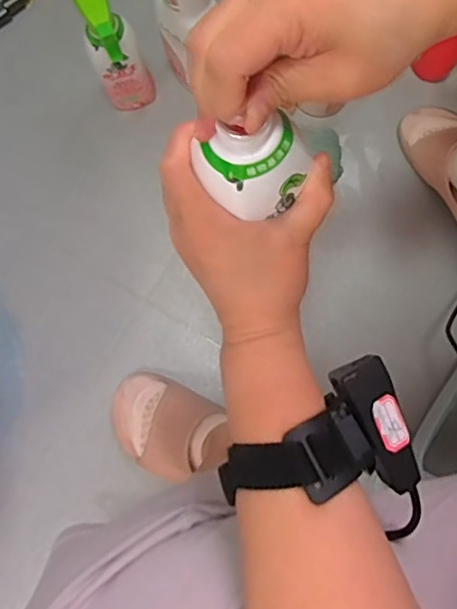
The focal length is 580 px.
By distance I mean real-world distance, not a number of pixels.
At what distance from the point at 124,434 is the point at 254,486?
465mm

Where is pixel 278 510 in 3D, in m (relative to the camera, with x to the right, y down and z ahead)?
(0.024, 0.095, 0.298)

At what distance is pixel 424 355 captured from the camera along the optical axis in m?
0.74

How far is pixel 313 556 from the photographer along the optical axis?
28.9 centimetres

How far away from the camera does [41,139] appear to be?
0.80 metres

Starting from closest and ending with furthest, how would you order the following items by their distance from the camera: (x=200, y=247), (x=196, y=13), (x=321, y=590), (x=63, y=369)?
(x=321, y=590) → (x=200, y=247) → (x=196, y=13) → (x=63, y=369)

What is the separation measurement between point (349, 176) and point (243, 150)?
531mm

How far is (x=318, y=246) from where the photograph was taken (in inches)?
30.29

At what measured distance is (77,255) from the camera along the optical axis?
30.92 inches

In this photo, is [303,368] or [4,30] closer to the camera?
[303,368]

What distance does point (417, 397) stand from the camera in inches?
28.72

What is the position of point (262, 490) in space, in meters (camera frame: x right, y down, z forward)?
(0.017, 0.087, 0.304)

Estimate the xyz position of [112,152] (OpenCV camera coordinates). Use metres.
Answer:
(-0.162, -0.216, 0.793)

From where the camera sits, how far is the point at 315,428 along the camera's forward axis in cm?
30.7

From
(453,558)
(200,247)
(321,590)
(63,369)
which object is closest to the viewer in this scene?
(321,590)

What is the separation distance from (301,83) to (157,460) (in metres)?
0.57

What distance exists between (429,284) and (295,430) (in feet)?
1.70

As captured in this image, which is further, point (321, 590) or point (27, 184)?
point (27, 184)

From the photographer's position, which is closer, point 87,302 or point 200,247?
point 200,247

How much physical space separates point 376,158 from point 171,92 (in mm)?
310

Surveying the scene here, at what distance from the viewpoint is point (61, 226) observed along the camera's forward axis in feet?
2.60

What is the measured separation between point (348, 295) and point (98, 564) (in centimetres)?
48.3

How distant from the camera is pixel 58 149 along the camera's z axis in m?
0.80
